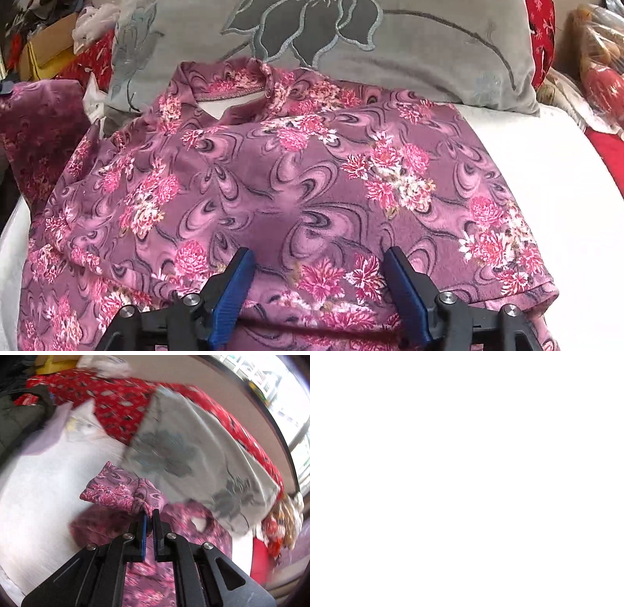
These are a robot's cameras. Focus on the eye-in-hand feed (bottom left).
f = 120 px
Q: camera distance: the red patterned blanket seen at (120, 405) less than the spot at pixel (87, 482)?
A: nope
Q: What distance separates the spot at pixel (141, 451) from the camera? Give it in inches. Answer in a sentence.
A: The estimated depth of the spot at pixel (141, 451) from the camera is 11.4 in.
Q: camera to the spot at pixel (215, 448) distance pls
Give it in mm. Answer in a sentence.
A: The distance from the camera to the spot at pixel (215, 448) is 263 mm.
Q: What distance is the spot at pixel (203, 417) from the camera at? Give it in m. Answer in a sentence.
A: The spot at pixel (203, 417) sits 0.253 m from the camera.
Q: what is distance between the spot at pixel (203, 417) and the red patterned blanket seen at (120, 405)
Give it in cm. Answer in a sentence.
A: Measured in 3D, the distance from the spot at pixel (203, 417) to the red patterned blanket seen at (120, 405) is 28.2 cm.
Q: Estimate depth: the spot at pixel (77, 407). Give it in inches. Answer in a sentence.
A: From where the picture was taken, the spot at pixel (77, 407) is about 14.1 in away.
